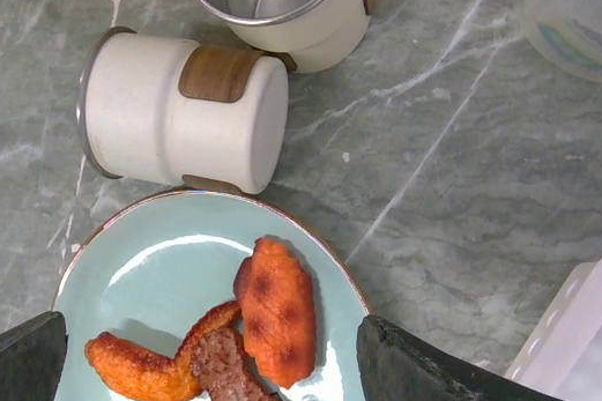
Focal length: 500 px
(1) If the image were cropped to keep only x >= width / 2, would the white cup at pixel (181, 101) be cut out?
Solution: yes
(2) Sweeping your eyes across from the right edge, would the light blue plate at pixel (154, 266) be seen before or after the midpoint?
Solution: after
